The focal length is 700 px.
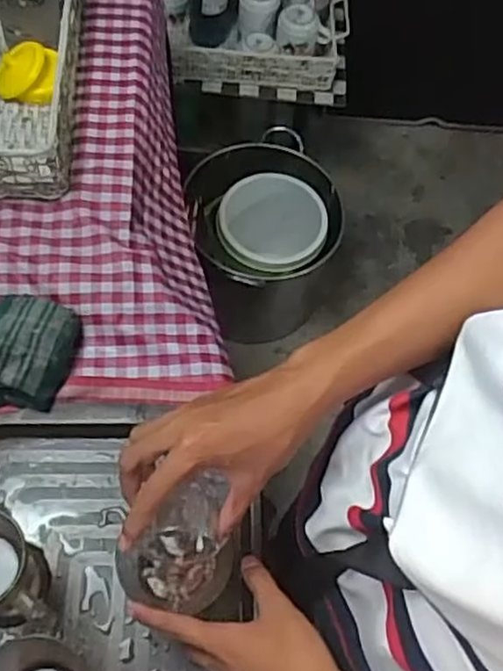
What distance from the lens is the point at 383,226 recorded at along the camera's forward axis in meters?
1.776

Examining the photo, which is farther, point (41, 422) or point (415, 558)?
point (41, 422)

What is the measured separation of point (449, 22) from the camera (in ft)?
5.474

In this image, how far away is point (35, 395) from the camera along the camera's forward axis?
0.699 metres

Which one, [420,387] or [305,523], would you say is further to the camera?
[305,523]

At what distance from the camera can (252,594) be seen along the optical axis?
1.729ft

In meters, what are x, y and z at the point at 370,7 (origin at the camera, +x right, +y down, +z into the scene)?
(0.281, -0.777, 1.604)

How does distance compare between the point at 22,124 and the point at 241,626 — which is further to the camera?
the point at 22,124

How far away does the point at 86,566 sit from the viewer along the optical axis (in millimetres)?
670

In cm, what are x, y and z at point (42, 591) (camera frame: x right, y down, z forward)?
(-19.2, 23.4, 65.8)

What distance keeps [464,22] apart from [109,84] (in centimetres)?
116.3

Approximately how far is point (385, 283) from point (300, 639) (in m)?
1.331

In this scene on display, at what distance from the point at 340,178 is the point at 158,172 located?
100.1 centimetres

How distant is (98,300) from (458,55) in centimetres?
140.4

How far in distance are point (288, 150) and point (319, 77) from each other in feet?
0.528

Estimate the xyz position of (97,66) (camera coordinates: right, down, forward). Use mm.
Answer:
(-201, -350, 881)

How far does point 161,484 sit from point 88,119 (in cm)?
54.0

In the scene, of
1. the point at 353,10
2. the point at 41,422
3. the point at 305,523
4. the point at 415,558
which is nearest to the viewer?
the point at 415,558

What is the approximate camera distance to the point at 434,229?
179.3cm

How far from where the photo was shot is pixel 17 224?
780 millimetres

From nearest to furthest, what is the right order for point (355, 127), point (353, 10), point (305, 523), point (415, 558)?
1. point (415, 558)
2. point (305, 523)
3. point (353, 10)
4. point (355, 127)

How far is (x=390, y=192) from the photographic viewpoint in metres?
1.803

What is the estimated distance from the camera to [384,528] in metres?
0.436
